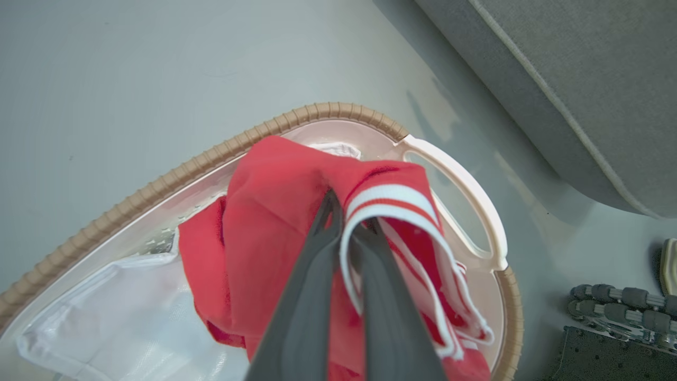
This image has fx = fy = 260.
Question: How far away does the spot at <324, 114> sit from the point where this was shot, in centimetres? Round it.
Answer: 18cm

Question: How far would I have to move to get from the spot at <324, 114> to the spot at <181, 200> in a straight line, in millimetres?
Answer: 107mm

